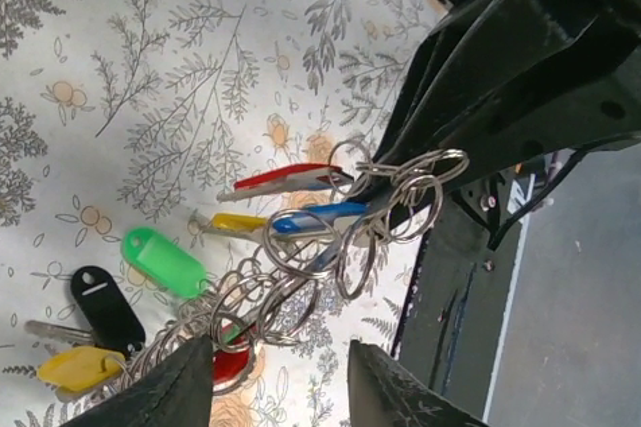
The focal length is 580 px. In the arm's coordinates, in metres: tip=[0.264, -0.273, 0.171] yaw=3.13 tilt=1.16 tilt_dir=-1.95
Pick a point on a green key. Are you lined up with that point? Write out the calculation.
Green key: at (158, 257)
Spot straight below the gripper: (69, 363)
Gap right in the picture ≈ 0.039 m
Gap up in the picture ≈ 0.053 m
Picture right, in the arm's axes = (cos(yaw), sin(yaw)) = (cos(3.13), sin(3.13)) = (-1.000, 0.012)
Picture up, in the arm's axes = (-sin(yaw), cos(yaw)) = (-0.012, -1.000)
Move = gap right · picture right + gap up · picture up = 0.039 · (-1.000, 0.012) + 0.053 · (-0.012, -1.000) = (-0.040, -0.053) m
Goal = tip + move = (0.264, -0.273) + (-0.040, -0.053) = (0.224, -0.326) m
Length of the move = √((-0.040)² + (-0.053)²) = 0.066 m
Lined up (within 0.02 m)? 0.066 ≥ 0.02, so no
